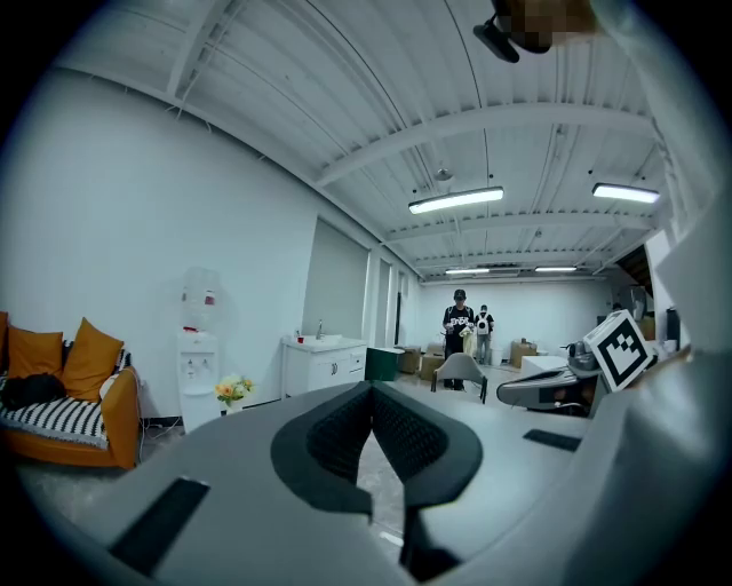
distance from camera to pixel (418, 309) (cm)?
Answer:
534.4 cm from the camera.
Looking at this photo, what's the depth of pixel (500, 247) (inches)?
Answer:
It's 134.4 in away.
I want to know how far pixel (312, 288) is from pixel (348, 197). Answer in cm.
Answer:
About 148.7 cm apart.
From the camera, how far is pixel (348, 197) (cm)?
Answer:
Depth: 243.4 cm.
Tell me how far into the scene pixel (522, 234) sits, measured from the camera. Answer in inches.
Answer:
It's roughly 106.4 in from the lens.
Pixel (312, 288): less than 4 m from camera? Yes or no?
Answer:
yes
